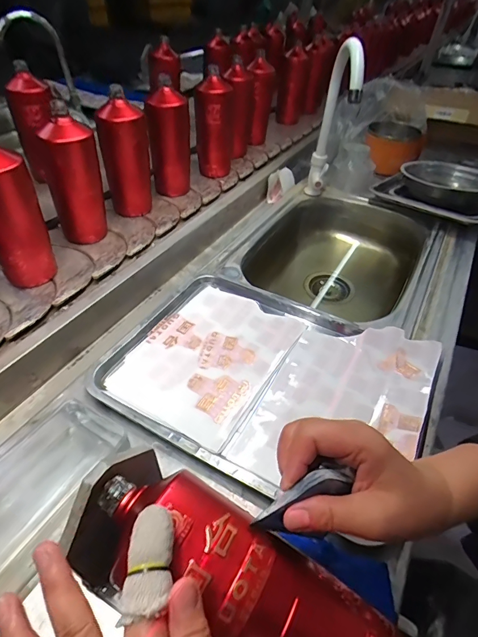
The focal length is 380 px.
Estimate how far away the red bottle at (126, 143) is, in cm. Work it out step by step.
Endpoints: (114, 85), (137, 216)
Real size ≈ 24.6 cm
Size in the image = sqrt((137 - 114)^2 + (216 - 85)^2) = 133 px
Distance = focal length * real size / size in the image = 380 * 24.6 / 133 = 70.3 cm
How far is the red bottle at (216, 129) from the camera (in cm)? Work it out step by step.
Endpoints: (213, 65), (213, 178)
Real size ≈ 25.6 cm
Size in the image = 178 - 65 = 113 px
Distance = focal length * real size / size in the image = 380 * 25.6 / 113 = 86.1 cm
